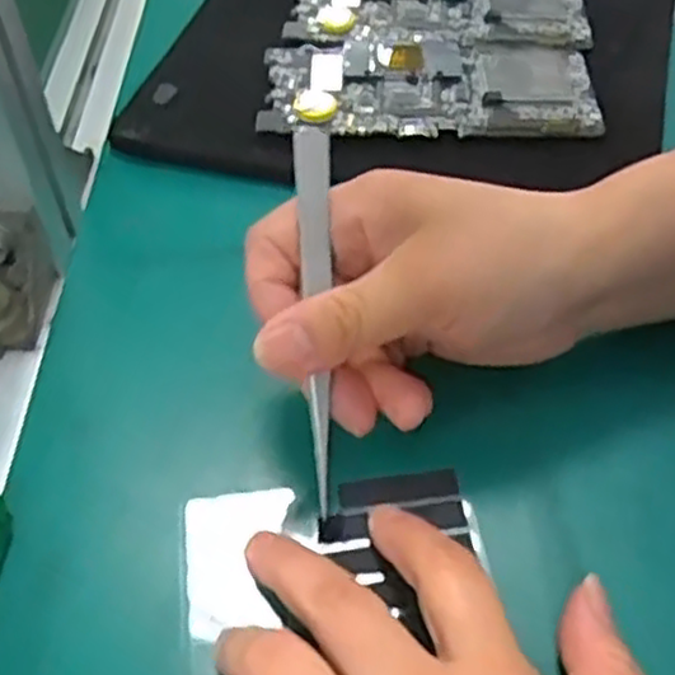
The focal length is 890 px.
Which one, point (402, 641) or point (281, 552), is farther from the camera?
point (281, 552)

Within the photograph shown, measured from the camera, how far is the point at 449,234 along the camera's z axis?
0.897ft

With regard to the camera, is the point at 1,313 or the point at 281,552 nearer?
the point at 281,552

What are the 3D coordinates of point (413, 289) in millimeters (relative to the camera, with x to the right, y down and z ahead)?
(23, -15, 272)

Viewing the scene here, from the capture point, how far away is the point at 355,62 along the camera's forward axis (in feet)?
1.398

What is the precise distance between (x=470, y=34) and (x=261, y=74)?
0.111 metres

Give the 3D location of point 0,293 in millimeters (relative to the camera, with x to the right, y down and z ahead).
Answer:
(-128, -17, 335)

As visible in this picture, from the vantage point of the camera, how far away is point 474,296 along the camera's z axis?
10.79 inches

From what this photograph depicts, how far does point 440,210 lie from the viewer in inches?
11.02

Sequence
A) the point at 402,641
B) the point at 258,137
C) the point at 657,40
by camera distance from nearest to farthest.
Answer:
the point at 402,641 → the point at 258,137 → the point at 657,40

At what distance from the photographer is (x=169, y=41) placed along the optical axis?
457mm

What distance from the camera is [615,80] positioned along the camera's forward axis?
434mm

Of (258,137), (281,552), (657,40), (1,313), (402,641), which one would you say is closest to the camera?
(402,641)

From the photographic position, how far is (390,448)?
1.003 ft

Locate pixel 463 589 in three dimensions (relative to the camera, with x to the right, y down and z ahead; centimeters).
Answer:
(3.4, 6.8, 24.2)

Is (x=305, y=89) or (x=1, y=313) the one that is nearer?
(x=1, y=313)

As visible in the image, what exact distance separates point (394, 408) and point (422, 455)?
29mm

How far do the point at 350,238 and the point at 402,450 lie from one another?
0.075 m

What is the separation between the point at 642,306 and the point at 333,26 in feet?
0.768

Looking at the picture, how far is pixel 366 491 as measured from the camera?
0.300m

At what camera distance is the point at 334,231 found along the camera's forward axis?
11.33 inches

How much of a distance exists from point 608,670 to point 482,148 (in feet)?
0.767

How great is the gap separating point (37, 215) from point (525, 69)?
0.237m
